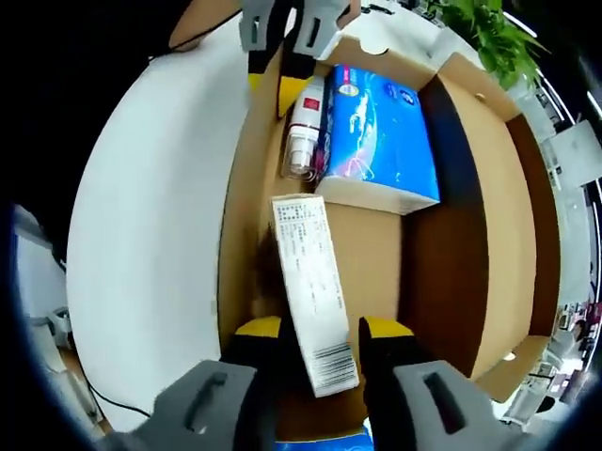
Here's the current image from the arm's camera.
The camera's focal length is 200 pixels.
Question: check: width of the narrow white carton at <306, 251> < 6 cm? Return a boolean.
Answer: true

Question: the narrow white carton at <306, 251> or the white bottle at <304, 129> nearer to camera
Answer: narrow white carton

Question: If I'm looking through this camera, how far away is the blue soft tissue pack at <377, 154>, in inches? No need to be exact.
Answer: 5

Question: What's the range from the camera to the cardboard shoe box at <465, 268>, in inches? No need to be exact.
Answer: 4

